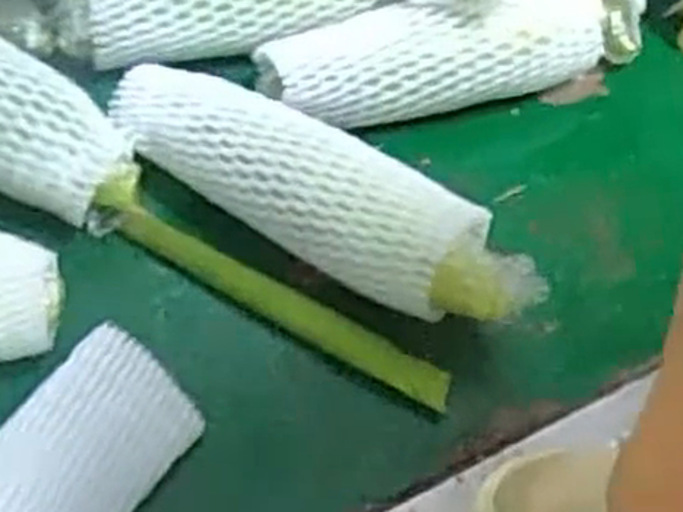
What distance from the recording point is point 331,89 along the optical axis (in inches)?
24.33

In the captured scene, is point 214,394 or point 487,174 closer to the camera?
point 214,394

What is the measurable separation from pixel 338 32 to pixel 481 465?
0.835 ft

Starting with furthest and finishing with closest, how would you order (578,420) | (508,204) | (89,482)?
(508,204) → (578,420) → (89,482)

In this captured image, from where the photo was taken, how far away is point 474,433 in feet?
1.803

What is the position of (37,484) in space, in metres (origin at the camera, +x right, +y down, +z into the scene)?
(-0.135, 0.101, 0.485)

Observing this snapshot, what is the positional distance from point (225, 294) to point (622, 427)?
0.689 feet

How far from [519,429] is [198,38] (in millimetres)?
294

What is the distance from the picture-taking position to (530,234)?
61.9 centimetres

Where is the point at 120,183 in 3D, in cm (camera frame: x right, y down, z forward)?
(-11.9, -3.9, 58.5)

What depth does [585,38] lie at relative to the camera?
668mm

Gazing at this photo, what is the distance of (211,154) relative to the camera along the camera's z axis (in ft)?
1.897

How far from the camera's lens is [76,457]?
49.5cm

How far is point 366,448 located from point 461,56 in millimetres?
232

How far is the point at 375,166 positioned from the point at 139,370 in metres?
0.155

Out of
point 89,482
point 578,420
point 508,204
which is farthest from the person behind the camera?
point 508,204

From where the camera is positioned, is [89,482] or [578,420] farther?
[578,420]

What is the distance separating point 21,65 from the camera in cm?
56.9

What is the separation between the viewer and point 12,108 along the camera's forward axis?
0.552m

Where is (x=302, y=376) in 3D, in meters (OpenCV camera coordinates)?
(-0.020, 0.061, 0.564)

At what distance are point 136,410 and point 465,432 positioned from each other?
0.161m

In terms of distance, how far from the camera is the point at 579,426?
0.553 metres

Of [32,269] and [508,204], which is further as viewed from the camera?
[508,204]
